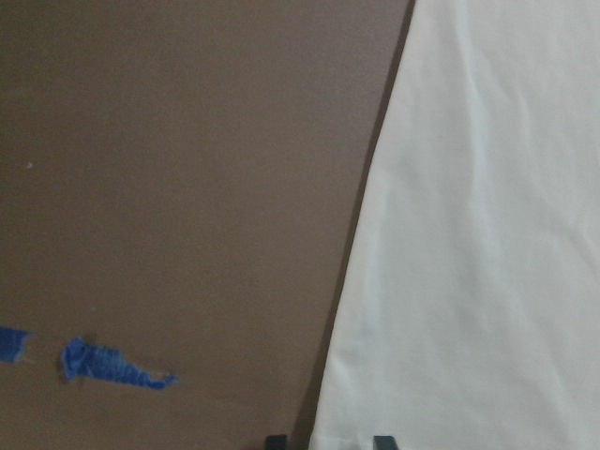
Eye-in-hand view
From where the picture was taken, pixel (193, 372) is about 15.0 centimeters away.
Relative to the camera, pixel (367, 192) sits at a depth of 17.1 centimeters.
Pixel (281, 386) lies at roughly 15.8 centimeters from the camera.
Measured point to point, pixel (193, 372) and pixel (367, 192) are 9.2 centimeters apart.
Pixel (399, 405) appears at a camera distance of 16.7 centimeters.
